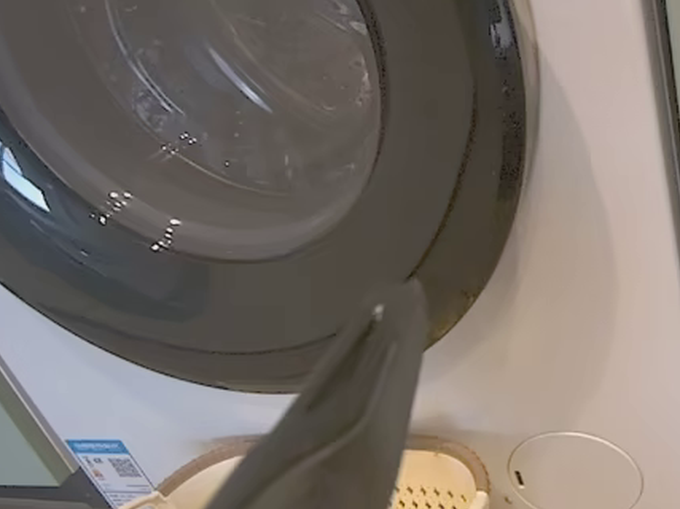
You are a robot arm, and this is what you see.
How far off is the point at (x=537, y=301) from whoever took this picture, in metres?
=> 0.541 m
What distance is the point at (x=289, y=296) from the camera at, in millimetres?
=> 587 mm
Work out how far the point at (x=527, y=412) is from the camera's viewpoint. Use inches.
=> 23.9 in
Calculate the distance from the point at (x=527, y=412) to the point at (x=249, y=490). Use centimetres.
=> 55.8 cm
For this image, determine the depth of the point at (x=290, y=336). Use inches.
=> 23.5 in
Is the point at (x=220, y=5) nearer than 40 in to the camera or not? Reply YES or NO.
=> YES
